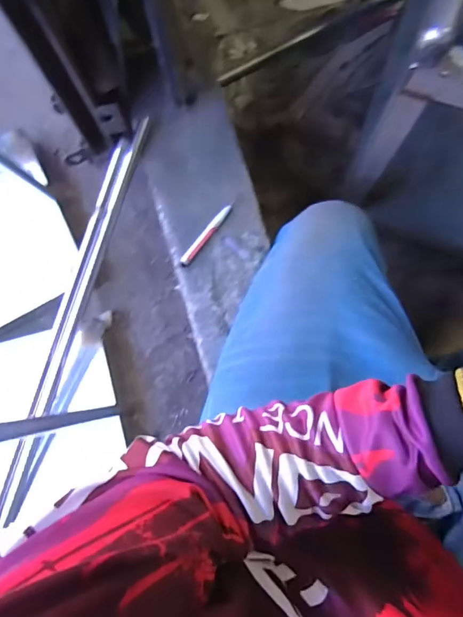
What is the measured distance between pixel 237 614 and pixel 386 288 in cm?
37.9

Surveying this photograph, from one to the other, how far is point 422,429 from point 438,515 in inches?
8.38

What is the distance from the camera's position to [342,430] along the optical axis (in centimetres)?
25.6

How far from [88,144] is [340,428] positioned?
601 mm

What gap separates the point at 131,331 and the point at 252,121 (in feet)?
2.063

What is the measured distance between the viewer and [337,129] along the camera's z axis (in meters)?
1.001

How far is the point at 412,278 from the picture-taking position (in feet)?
3.320

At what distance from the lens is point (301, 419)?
27.5 centimetres

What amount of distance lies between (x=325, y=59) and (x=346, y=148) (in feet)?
0.802

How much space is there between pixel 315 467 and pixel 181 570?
9.6 cm

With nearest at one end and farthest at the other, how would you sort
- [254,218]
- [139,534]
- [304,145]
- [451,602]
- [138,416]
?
[139,534]
[451,602]
[254,218]
[138,416]
[304,145]

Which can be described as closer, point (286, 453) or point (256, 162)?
point (286, 453)

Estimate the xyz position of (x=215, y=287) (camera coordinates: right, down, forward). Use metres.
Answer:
(-0.022, -0.030, 0.597)

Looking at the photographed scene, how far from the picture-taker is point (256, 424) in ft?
0.930

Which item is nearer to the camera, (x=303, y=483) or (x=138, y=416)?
(x=303, y=483)

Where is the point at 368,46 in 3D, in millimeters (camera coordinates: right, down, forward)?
(332, -637, 1021)

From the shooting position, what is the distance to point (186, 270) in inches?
23.75

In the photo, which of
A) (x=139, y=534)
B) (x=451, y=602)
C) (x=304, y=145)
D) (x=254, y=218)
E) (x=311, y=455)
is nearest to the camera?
(x=139, y=534)

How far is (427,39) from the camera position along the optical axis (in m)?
0.442

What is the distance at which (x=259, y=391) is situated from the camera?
1.448 feet

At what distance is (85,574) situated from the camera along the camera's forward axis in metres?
0.181

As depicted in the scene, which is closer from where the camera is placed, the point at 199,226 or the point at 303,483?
the point at 303,483

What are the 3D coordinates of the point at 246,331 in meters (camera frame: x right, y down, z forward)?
(0.018, 0.027, 0.487)
